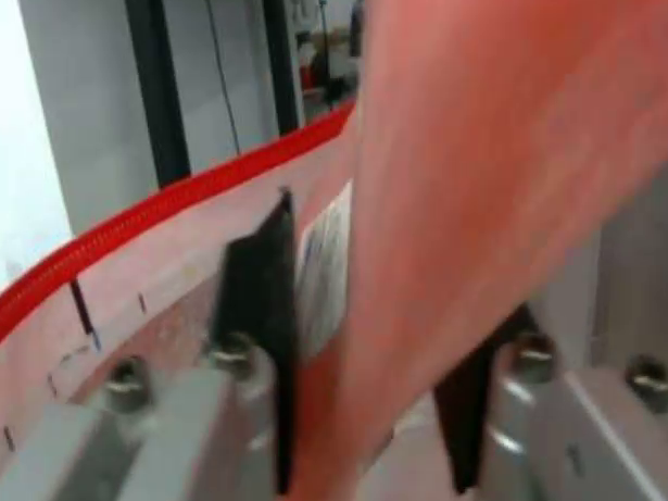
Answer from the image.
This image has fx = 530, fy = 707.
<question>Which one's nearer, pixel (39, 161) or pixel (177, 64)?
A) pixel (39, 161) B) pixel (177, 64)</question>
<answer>A) pixel (39, 161)</answer>
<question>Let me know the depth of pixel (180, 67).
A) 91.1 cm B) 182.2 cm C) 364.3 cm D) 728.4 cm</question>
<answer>A) 91.1 cm</answer>
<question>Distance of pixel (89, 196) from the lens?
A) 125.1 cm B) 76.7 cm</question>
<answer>B) 76.7 cm</answer>
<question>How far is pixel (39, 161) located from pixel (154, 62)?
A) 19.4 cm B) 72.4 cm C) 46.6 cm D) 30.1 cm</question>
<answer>A) 19.4 cm</answer>
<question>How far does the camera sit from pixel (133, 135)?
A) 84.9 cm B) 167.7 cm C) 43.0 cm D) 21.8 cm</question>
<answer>A) 84.9 cm</answer>
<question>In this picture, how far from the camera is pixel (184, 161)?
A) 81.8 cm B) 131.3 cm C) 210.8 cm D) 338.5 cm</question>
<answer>A) 81.8 cm</answer>
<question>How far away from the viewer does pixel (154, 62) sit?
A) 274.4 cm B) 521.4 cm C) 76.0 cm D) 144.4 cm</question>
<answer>C) 76.0 cm</answer>
